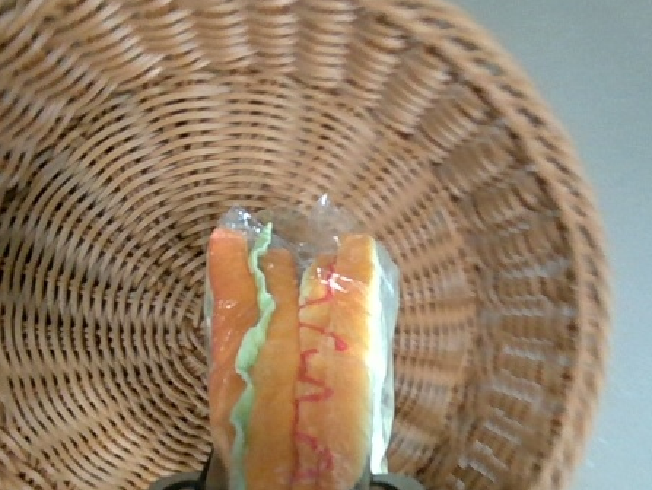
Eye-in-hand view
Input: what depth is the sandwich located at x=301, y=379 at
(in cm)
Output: approx. 12.7 cm
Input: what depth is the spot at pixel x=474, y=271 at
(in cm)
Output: approx. 25.7 cm
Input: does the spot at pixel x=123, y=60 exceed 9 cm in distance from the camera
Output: yep
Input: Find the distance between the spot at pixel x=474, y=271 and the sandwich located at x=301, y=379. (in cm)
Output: approx. 15.1 cm
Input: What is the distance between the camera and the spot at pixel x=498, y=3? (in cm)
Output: approx. 26.0 cm
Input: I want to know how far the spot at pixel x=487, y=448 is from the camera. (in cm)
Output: approx. 25.0 cm
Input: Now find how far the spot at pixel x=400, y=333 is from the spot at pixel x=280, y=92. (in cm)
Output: approx. 11.5 cm
